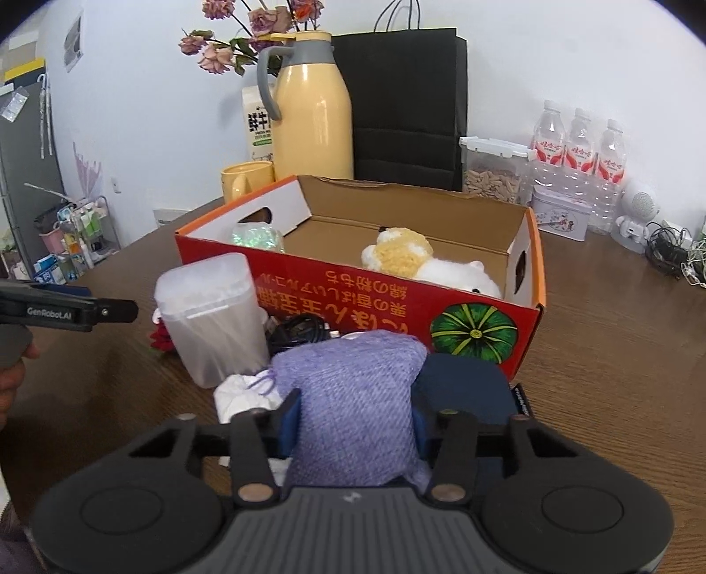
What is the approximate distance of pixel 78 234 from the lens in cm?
124.1

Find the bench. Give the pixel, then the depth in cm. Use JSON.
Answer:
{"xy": [618, 353], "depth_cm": 24.1}

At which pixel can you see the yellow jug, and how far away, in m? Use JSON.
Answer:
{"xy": [313, 115], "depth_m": 0.438}

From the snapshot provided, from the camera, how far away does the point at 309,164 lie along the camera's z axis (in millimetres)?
485

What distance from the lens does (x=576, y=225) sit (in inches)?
17.14

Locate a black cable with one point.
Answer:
(300, 329)

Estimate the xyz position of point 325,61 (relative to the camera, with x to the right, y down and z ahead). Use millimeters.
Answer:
(-45, -410, 404)

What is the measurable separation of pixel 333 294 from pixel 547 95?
58.0 centimetres

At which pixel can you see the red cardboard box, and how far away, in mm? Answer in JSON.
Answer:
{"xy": [375, 300], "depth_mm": 230}

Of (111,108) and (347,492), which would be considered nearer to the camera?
(347,492)

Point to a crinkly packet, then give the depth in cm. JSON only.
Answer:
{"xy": [258, 236], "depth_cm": 30.4}

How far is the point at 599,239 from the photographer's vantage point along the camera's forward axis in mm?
466

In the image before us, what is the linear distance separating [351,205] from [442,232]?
0.132 meters

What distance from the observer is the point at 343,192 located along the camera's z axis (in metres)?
0.436

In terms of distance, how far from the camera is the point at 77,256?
1336 mm

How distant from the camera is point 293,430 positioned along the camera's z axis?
10.8 centimetres

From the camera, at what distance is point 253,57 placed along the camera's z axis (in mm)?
511

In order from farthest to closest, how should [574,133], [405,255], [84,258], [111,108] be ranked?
[84,258] → [111,108] → [574,133] → [405,255]

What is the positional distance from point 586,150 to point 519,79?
18.3cm

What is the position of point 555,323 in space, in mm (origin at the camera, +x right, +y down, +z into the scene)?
(199, 5, 281)

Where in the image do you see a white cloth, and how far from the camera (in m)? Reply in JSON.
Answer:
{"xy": [238, 392], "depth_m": 0.181}

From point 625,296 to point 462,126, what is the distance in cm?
39.3

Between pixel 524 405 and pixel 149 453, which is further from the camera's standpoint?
pixel 524 405
